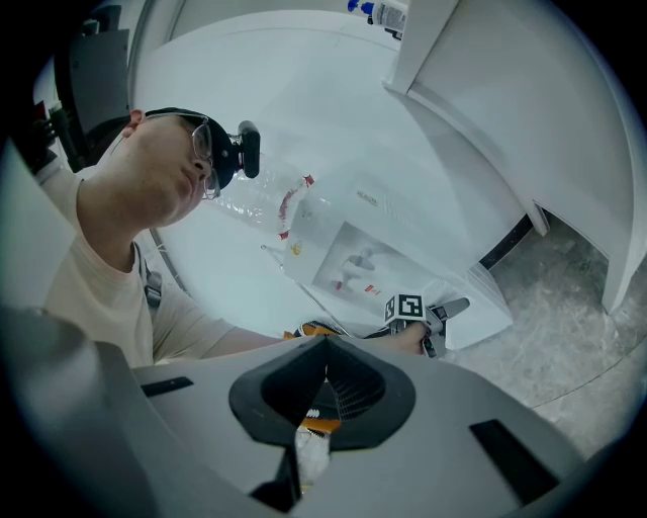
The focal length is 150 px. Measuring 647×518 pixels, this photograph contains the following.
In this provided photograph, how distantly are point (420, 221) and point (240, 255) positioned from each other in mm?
1089

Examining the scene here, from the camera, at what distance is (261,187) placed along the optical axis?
1.329 feet

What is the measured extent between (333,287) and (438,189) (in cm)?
48.3

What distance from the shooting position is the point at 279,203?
431 mm

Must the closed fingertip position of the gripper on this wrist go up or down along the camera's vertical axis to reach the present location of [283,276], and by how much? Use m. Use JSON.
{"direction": "down", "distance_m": 0.058}

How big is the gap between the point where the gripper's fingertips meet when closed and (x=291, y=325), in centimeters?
153.9

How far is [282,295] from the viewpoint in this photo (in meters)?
1.162

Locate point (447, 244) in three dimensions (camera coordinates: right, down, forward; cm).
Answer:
(48.4, -6.3, 52.3)

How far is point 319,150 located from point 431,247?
479 mm

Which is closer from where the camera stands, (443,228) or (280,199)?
(280,199)

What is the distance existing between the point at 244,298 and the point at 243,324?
1.015m

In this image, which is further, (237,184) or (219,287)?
(219,287)

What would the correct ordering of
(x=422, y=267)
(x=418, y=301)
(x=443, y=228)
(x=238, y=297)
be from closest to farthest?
(x=418, y=301) → (x=422, y=267) → (x=443, y=228) → (x=238, y=297)

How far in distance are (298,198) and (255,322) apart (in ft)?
6.251

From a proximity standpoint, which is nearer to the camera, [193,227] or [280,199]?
[280,199]

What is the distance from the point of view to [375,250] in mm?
350

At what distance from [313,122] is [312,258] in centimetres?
46.8

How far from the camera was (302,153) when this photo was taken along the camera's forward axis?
497mm

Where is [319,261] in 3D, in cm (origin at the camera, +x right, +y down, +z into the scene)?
(-1.7, 0.4, 39.2)

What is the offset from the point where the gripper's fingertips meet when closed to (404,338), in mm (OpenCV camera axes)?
(166, 106, 166)

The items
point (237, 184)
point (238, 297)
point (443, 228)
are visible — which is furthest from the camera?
point (238, 297)

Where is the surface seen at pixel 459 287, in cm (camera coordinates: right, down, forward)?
(32.7, 6.9, 30.6)

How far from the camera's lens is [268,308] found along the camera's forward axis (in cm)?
139.1

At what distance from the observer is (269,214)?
44.9cm

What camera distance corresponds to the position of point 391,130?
0.376 m

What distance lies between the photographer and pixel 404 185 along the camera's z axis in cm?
46.3

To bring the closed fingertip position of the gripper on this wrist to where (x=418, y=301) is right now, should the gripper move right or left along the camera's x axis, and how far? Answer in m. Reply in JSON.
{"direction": "right", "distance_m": 0.206}
